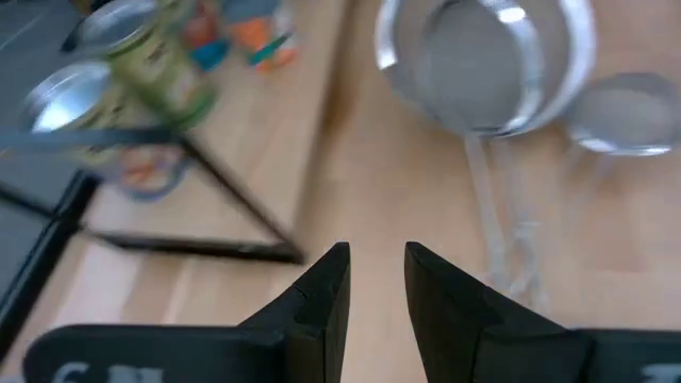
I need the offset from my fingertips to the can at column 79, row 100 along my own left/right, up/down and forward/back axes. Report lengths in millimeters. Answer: 198 millimeters left, 36 millimeters up, 152 millimeters forward
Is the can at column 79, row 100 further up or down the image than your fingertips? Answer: up
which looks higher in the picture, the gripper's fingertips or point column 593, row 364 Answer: the gripper's fingertips
